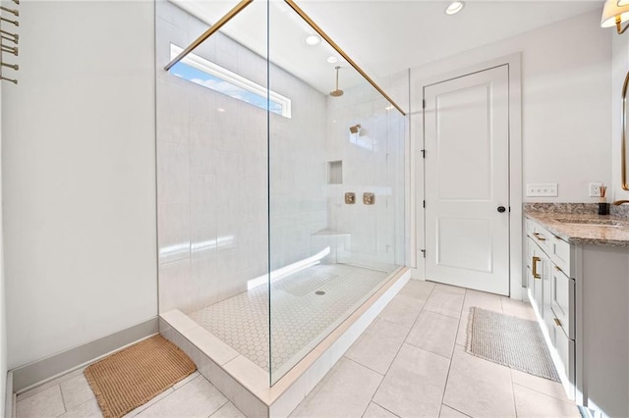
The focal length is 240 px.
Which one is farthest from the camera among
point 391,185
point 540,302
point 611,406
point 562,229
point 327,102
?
point 391,185

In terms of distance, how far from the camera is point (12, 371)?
4.15ft

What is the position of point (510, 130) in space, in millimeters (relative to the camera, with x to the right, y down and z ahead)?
(1951, -787, 2398)

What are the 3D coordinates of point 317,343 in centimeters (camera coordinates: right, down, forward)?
(2, 84, 149)

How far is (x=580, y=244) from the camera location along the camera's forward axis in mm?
1078

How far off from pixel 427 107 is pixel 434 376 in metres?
2.69

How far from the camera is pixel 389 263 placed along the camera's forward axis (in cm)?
290

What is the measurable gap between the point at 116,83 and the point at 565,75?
12.0 ft

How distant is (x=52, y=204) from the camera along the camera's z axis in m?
1.40

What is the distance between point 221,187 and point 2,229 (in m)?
1.30

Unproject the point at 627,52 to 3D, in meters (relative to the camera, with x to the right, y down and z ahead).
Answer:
(2.33, -1.17, 1.79)

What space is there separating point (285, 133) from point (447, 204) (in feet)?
6.66

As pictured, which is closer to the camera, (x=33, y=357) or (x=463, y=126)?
(x=33, y=357)

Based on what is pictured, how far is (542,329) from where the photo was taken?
66.6 inches

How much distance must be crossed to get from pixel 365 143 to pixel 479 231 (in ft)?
5.09

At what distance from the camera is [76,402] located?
1226 mm

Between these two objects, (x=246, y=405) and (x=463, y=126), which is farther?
(x=463, y=126)

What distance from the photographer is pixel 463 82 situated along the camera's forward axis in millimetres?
2623

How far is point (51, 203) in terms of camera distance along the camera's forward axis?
1.39 m

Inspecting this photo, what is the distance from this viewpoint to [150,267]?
181 cm

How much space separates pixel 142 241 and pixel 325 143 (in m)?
1.72

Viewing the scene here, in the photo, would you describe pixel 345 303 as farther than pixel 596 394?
Yes

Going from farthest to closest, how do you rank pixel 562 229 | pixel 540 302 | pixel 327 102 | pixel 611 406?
pixel 327 102, pixel 540 302, pixel 562 229, pixel 611 406
